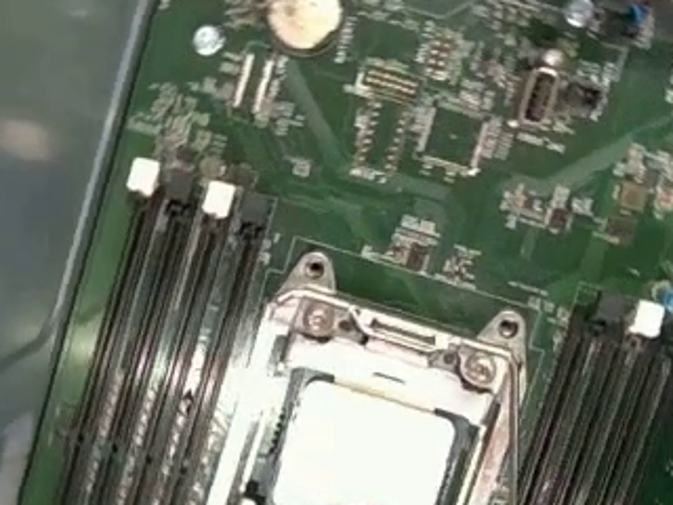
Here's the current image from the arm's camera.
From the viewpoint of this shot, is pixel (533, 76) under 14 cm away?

No

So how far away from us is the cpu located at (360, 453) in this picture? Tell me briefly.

It's about 23.2 cm away.

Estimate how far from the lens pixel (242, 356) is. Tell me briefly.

Depth: 23.6 cm.

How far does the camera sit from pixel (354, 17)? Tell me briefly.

Roughly 22.8 cm.

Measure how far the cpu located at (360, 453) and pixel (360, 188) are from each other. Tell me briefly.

approx 7.3 cm

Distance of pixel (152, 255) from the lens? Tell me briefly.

23.4 cm from the camera.

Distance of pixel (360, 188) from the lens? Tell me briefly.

Estimated at 23.3 cm.

